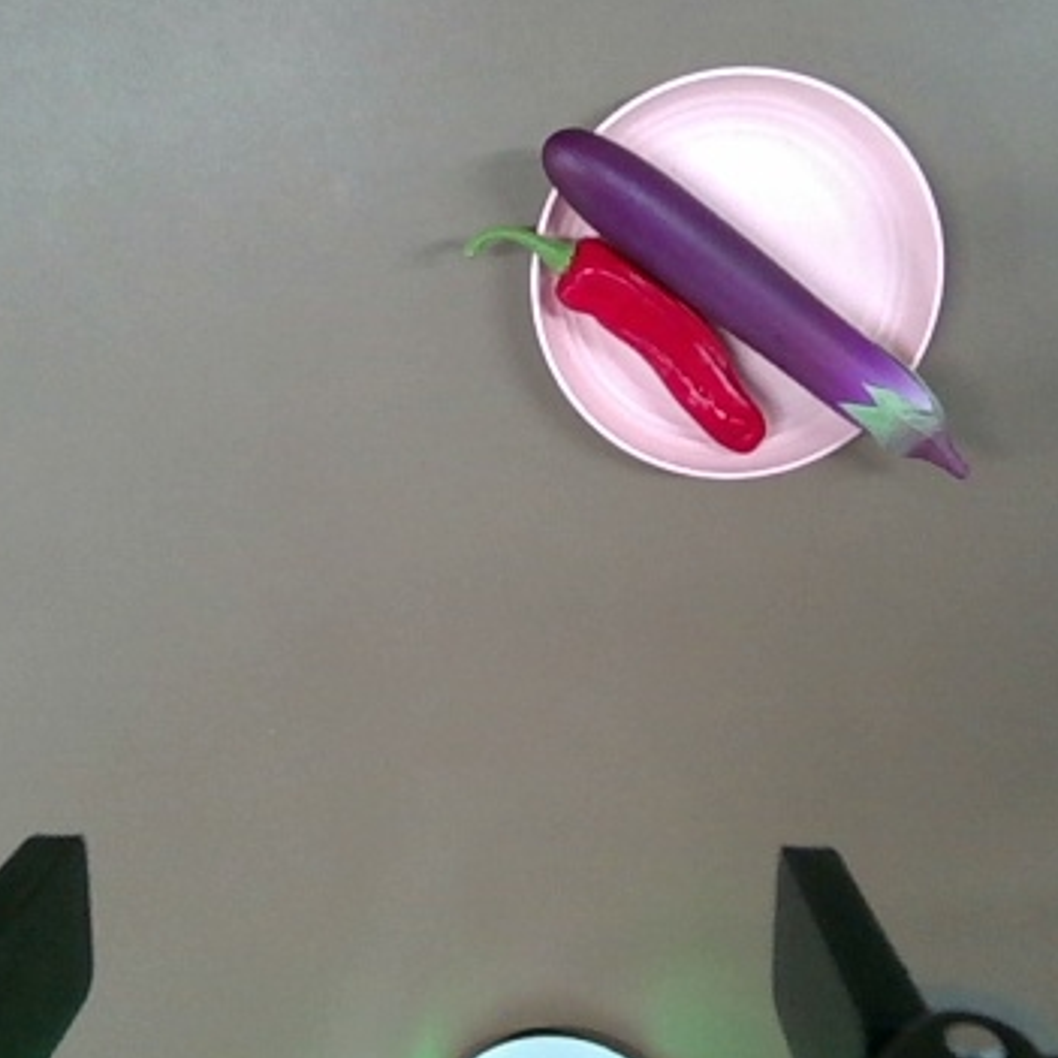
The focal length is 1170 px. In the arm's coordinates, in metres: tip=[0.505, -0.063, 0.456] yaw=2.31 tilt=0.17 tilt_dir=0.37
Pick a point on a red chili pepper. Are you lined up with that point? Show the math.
Red chili pepper: pixel (601, 281)
Going straight down, the gripper lands at: (541, 375)
Gap right in the image ≈ 0.030 m
Gap up in the image ≈ 0.052 m
Image right, in the arm's axes = (cos(yaw), sin(yaw)) = (cos(2.31), sin(2.31)) = (-0.674, 0.739)
Image up, in the arm's axes = (-sin(yaw), cos(yaw)) = (-0.739, -0.674)
Move = gap right * image right + gap up * image up = 0.030 * (-0.674, 0.739) + 0.052 * (-0.739, -0.674) = (-0.059, -0.013) m
Goal = tip + move = (0.505, -0.063) + (-0.059, -0.013) = (0.446, -0.076) m
Length of the move = sqrt((-0.059)^2 + (-0.013)^2) = 0.060 m
Lined up (within 0.02 m)? 0.060 >= 0.02, so no
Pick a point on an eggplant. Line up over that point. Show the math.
Eggplant: pixel (667, 233)
Going straight down, the gripper lands at: (541, 375)
Gap right in the image ≈ 0.060 m
Gap up in the image ≈ 0.075 m
Image right, in the arm's axes = (cos(yaw), sin(yaw)) = (cos(2.31), sin(2.31)) = (-0.674, 0.739)
Image up, in the arm's axes = (-sin(yaw), cos(yaw)) = (-0.739, -0.674)
Move = gap right * image right + gap up * image up = 0.060 * (-0.674, 0.739) + 0.075 * (-0.739, -0.674) = (-0.096, -0.006) m
Goal = tip + move = (0.505, -0.063) + (-0.096, -0.006) = (0.409, -0.069) m
Length of the move = sqrt((-0.096)^2 + (-0.006)^2) = 0.096 m
Lined up to begin with (within 0.02 m)? 0.096 >= 0.02, so no
